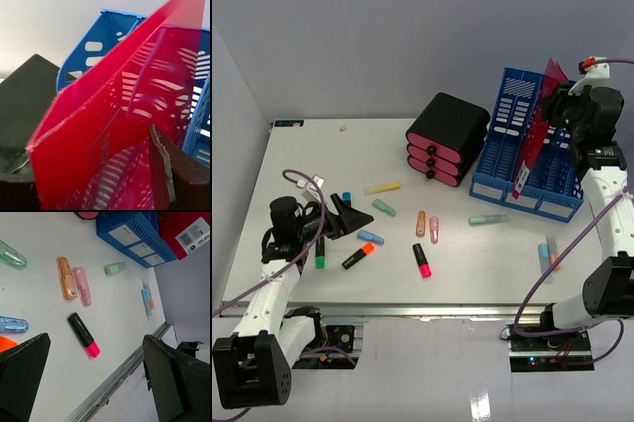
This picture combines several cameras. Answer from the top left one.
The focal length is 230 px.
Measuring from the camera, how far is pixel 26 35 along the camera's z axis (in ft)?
1.85

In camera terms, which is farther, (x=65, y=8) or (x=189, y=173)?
(x=65, y=8)

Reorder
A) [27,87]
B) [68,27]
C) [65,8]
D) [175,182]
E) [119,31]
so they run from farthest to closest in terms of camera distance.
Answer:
1. [68,27]
2. [65,8]
3. [27,87]
4. [119,31]
5. [175,182]

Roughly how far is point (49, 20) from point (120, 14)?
0.27 metres

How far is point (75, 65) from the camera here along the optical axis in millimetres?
279

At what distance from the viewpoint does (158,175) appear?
0.09m

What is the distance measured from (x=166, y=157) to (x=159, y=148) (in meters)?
0.01

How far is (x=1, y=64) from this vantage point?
689 mm

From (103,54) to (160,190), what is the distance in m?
0.26

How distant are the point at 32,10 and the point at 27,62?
0.12 meters

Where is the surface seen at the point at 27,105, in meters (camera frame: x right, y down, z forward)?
(-0.129, 0.000, 0.403)

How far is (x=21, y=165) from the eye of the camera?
13.58 inches

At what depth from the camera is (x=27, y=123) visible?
382mm

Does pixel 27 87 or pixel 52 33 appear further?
pixel 52 33

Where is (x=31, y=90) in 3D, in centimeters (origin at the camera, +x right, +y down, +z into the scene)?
(-12.6, -2.5, 41.9)

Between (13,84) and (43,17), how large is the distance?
0.543ft

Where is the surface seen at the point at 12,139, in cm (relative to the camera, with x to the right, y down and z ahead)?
(-14.0, 5.4, 37.2)

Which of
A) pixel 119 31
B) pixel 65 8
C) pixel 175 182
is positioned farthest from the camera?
pixel 65 8

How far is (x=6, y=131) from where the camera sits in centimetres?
38.3

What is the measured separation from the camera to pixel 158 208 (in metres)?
0.09

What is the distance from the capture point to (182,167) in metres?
0.08

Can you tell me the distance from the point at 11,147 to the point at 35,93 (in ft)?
0.33

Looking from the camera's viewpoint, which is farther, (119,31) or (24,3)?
(24,3)
